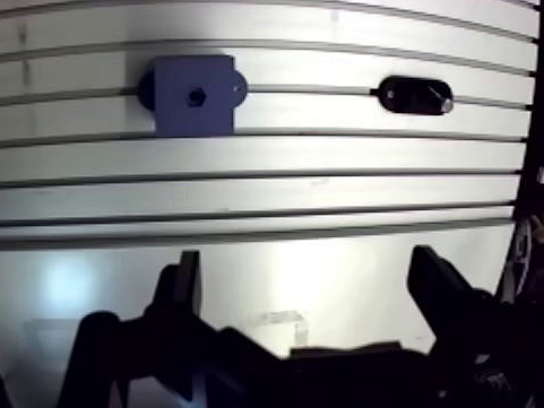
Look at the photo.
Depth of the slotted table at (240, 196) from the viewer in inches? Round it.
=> Roughly 20 in.
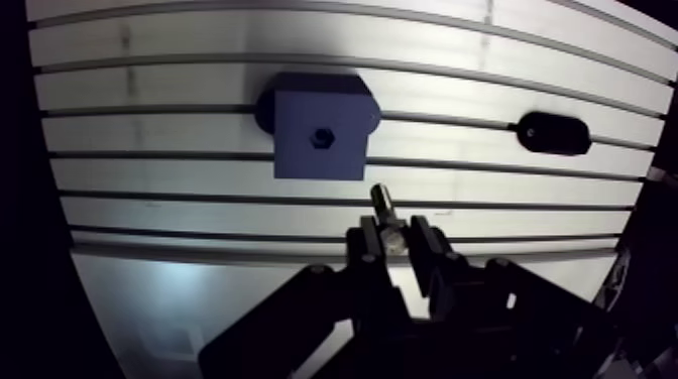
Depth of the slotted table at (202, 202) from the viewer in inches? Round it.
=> Roughly 16 in.
